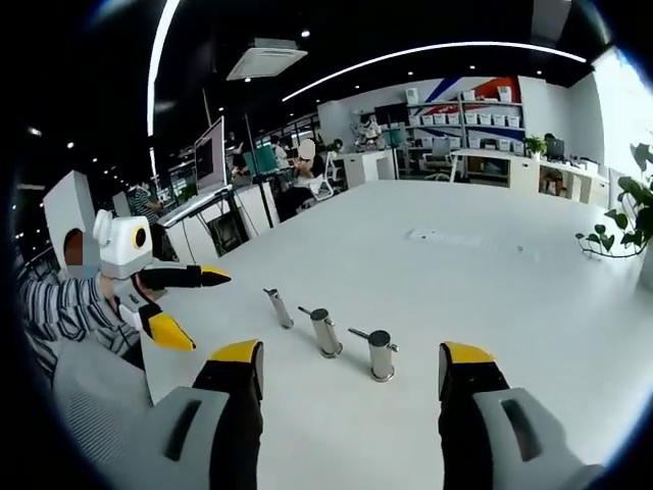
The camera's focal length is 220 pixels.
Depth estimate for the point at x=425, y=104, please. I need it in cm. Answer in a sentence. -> From where the picture was taken, the point at x=425, y=104 is about 397.5 cm away.
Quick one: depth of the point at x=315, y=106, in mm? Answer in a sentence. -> The distance from the camera to the point at x=315, y=106 is 5069 mm.
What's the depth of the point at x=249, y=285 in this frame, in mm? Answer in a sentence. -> The estimated depth of the point at x=249, y=285 from the camera is 408 mm.
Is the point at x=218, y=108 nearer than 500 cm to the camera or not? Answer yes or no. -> Yes.
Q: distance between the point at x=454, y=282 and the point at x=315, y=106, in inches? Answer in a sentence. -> A straight line from the point at x=454, y=282 to the point at x=315, y=106 would be 248.9 in long.
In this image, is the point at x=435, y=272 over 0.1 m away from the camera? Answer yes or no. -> Yes.
